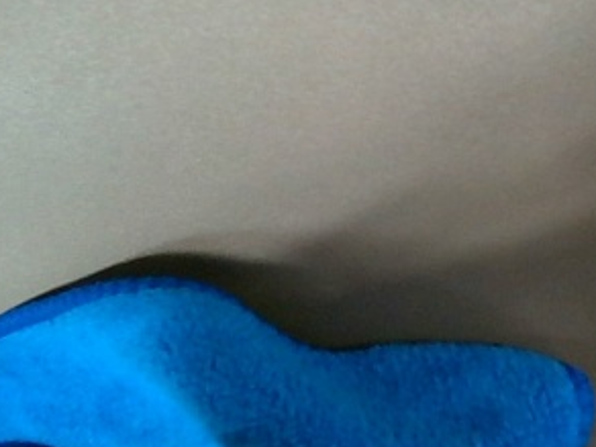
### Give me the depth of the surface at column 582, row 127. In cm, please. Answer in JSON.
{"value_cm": 12.4}

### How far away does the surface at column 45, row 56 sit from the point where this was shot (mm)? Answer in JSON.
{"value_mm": 166}

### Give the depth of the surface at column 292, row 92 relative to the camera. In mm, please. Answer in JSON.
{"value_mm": 145}

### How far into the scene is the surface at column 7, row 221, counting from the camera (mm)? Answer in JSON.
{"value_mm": 197}

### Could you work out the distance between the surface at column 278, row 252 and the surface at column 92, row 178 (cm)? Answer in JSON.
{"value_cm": 4.4}

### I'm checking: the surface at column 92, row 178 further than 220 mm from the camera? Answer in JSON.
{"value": false}

